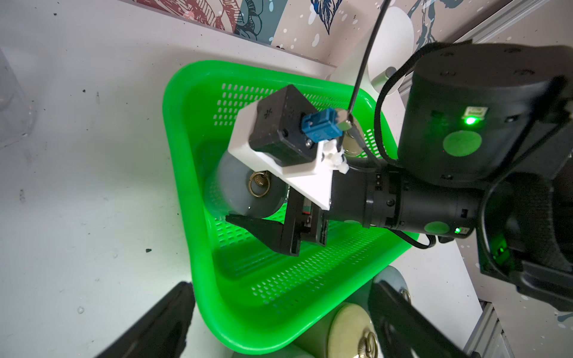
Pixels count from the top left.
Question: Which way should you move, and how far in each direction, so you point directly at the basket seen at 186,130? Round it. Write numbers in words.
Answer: Nine centimetres to the left, then four centimetres up.

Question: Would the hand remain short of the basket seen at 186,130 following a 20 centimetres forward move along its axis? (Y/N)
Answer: N.

